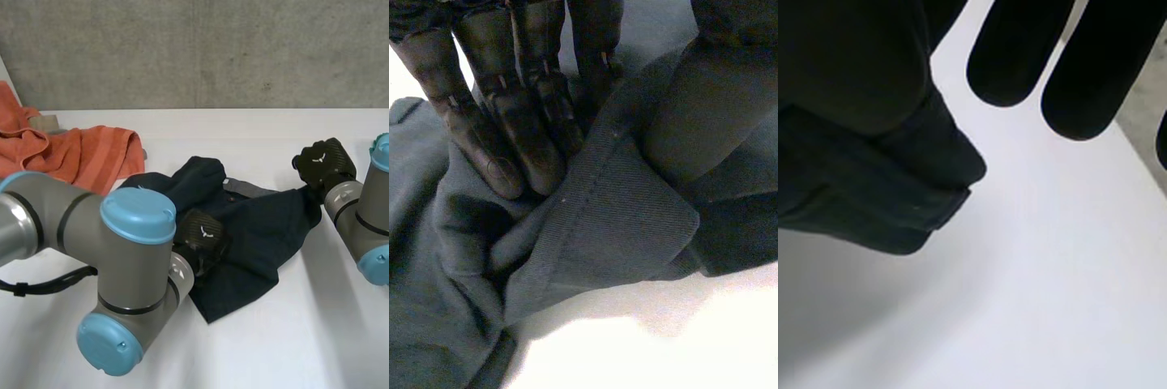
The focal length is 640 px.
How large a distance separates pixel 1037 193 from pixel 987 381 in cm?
14.4

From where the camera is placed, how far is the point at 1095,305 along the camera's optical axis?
343mm

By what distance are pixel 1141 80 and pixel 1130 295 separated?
0.25m

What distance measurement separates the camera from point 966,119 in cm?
34.5

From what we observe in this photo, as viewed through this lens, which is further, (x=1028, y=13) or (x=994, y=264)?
(x=994, y=264)

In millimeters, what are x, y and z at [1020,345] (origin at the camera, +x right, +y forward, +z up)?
(20, 269, -63)

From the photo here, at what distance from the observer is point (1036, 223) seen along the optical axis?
34.2 cm

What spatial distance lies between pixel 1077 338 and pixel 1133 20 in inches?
8.15

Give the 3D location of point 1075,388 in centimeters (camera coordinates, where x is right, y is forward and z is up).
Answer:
(4.6, 28.5, -8.5)

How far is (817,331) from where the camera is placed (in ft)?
0.64

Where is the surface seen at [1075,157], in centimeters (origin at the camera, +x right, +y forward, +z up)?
(7.2, 44.1, 2.5)

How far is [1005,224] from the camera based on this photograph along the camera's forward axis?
1.037ft

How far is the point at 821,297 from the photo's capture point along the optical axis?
0.667 ft

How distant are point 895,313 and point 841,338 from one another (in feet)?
0.09

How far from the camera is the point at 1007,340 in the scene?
0.27 meters

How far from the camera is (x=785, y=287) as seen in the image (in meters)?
0.20

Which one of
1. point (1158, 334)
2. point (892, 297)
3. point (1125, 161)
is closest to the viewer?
point (892, 297)

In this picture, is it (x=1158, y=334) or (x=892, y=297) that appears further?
(x=1158, y=334)

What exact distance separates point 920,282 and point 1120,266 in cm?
19.1

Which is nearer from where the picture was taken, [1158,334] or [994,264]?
[994,264]

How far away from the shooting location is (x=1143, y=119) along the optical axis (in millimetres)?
572

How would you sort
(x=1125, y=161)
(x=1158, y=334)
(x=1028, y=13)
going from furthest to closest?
1. (x=1125, y=161)
2. (x=1158, y=334)
3. (x=1028, y=13)

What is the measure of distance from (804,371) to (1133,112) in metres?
0.45
